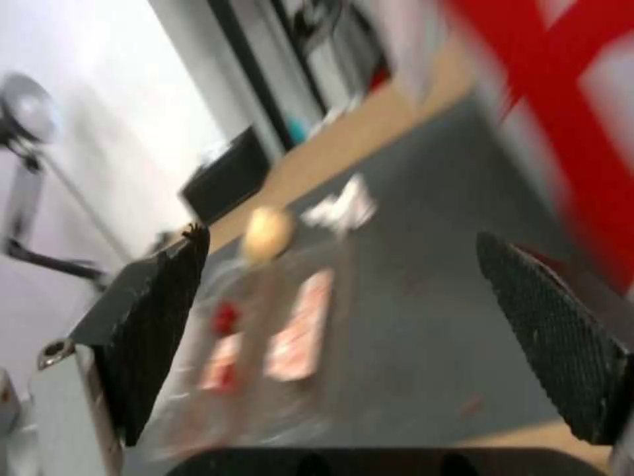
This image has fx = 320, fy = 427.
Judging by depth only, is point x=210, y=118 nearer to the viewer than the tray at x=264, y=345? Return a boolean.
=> false
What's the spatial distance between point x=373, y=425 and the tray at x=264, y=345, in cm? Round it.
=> I'd say 18 centimetres.
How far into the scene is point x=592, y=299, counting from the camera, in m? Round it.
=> Maybe 0.08 metres.
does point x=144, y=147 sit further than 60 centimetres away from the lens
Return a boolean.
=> true
